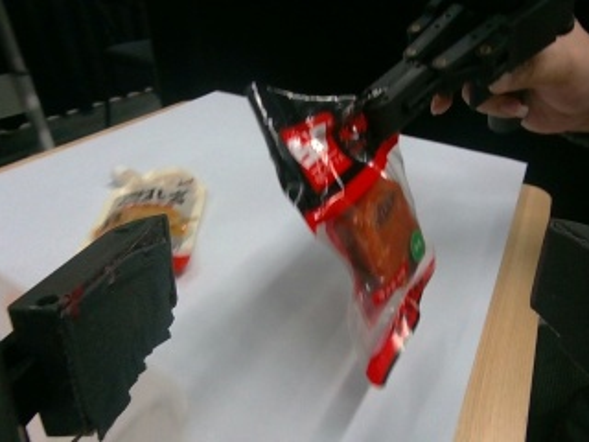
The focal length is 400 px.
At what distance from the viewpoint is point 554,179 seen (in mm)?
1112

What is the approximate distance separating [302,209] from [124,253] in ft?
0.330

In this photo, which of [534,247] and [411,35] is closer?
[411,35]

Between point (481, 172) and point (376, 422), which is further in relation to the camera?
point (481, 172)

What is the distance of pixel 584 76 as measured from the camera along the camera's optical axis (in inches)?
9.31

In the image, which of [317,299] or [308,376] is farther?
[317,299]

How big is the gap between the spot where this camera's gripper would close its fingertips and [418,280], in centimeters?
12.4

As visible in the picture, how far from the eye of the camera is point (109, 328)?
0.071m

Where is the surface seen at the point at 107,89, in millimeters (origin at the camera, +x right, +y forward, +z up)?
(-1094, 2403, 773)

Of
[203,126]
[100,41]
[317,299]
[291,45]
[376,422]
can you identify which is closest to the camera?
[376,422]

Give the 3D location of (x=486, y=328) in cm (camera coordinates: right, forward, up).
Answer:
(15.0, 30.2, -8.4)

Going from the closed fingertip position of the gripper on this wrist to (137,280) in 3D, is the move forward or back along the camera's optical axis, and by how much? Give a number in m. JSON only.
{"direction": "back", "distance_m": 0.033}

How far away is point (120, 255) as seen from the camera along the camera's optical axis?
0.248 feet

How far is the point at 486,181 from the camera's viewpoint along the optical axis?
45.5 cm

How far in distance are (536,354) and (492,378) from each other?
0.057 meters

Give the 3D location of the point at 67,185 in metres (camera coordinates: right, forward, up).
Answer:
(-0.238, 0.432, 0.038)

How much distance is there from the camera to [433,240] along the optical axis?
1.189 feet

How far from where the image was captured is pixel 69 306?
2.42 inches

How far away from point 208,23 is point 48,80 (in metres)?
1.218

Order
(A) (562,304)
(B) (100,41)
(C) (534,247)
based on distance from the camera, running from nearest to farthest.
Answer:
(A) (562,304), (C) (534,247), (B) (100,41)

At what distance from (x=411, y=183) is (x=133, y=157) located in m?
0.329

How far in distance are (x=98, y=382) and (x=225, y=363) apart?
0.644 ft

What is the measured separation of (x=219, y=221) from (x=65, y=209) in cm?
15.2

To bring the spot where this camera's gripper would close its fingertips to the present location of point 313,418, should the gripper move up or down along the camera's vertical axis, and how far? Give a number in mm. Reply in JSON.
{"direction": "down", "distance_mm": 104}

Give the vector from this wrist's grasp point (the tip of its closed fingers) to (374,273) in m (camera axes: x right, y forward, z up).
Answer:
(0.023, 0.078, -0.018)

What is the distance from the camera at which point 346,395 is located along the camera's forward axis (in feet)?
0.775

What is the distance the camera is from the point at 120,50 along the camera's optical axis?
1.745 metres
